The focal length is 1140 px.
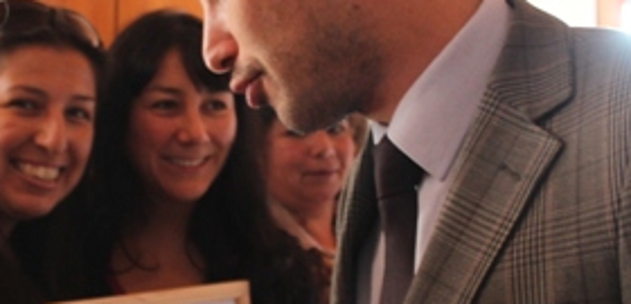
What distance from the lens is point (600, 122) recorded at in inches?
39.1

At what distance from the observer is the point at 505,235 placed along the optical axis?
1.00 meters

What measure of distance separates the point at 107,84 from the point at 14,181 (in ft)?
1.17

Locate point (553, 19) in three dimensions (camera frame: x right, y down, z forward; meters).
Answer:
(0.24, -0.13, 1.16)

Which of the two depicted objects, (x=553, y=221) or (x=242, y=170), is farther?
(x=242, y=170)

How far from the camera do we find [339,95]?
1.20 metres

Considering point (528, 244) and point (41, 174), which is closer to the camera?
point (528, 244)

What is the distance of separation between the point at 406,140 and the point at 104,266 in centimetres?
119

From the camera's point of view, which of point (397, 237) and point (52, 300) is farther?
point (52, 300)

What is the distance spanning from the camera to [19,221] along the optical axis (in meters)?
2.14

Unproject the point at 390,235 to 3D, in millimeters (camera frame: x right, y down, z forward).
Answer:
(76, 85, 1170)

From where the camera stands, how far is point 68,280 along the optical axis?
212cm

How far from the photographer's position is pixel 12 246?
213cm

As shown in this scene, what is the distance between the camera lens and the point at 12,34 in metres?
2.05

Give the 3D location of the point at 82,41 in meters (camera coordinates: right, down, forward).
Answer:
(-0.44, -0.21, 2.10)

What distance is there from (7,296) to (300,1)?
94 centimetres

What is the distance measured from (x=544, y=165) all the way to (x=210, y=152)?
1312 mm

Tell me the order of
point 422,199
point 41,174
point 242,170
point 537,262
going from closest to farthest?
point 537,262 < point 422,199 < point 41,174 < point 242,170

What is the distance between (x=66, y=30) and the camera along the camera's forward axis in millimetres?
2084

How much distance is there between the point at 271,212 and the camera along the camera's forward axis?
2436 millimetres

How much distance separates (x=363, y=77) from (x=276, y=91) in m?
0.10

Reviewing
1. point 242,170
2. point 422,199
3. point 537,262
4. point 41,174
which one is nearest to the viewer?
point 537,262

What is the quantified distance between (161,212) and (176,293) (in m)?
0.40
